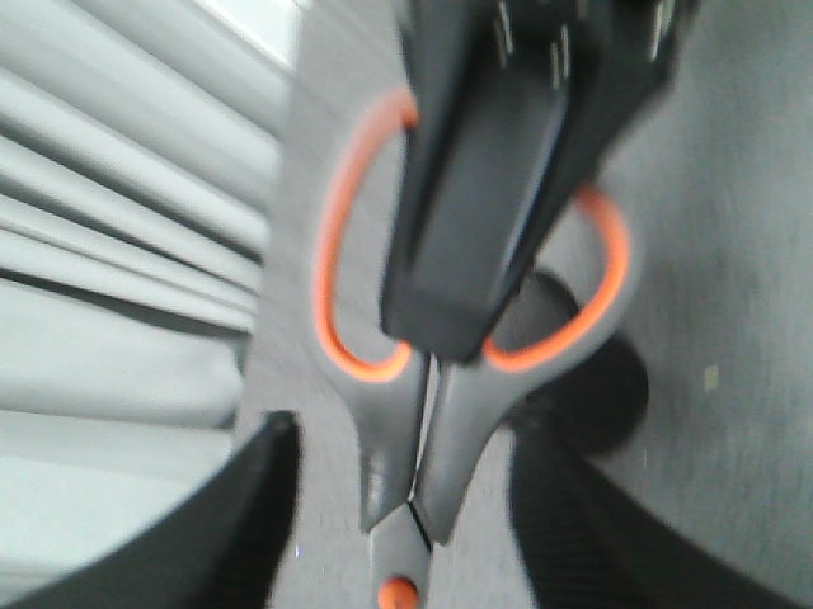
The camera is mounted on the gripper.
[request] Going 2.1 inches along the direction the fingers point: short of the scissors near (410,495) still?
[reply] no
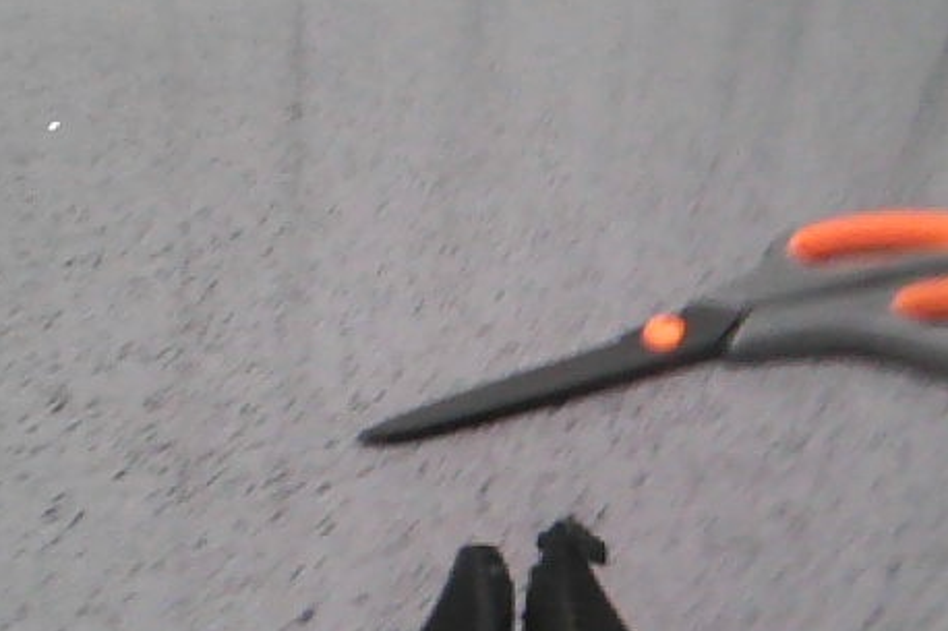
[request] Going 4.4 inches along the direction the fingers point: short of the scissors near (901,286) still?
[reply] yes
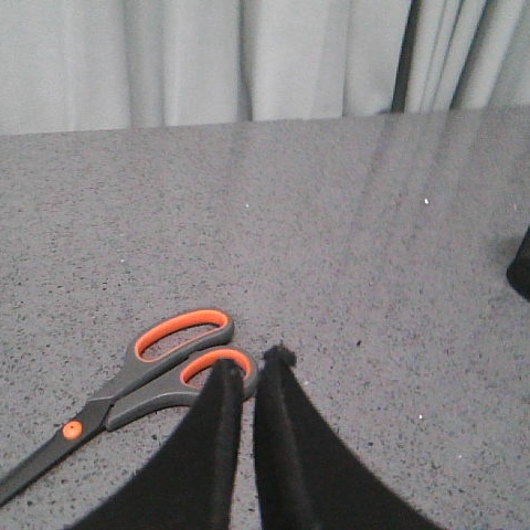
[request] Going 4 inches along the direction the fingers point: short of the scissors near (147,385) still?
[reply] yes
